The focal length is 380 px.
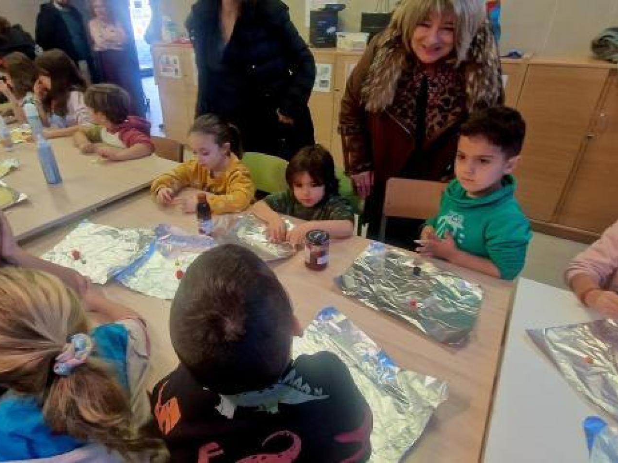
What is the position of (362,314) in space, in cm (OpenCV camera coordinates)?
(14, 23, 107)

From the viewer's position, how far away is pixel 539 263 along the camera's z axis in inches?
108

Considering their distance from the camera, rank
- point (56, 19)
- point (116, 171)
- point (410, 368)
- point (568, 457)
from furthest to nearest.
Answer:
point (56, 19) > point (116, 171) > point (410, 368) > point (568, 457)

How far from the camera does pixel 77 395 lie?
621 mm

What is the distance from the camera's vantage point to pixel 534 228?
122 inches

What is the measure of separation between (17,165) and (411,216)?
195 cm

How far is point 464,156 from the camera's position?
4.28ft

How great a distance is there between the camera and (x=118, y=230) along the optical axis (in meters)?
1.39

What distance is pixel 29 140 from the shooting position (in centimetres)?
216

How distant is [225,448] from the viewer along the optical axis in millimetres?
617

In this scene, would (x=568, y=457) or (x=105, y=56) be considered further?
(x=105, y=56)

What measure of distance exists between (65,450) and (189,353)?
0.32 meters

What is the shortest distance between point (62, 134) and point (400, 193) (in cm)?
210

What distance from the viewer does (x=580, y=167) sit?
2787 millimetres

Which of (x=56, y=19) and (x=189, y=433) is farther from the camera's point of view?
(x=56, y=19)

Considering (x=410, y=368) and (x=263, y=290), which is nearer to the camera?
(x=263, y=290)

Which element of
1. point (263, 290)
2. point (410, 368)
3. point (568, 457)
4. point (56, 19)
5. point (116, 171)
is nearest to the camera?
point (263, 290)

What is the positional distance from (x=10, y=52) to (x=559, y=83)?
4105 millimetres

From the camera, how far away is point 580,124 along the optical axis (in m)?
2.67

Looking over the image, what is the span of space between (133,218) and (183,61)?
121 inches

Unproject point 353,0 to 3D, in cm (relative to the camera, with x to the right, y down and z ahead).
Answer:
(38, -203, 340)

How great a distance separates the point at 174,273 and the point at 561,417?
104cm

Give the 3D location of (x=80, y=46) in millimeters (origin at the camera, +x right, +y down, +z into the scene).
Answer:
(-2395, -1943, 3795)
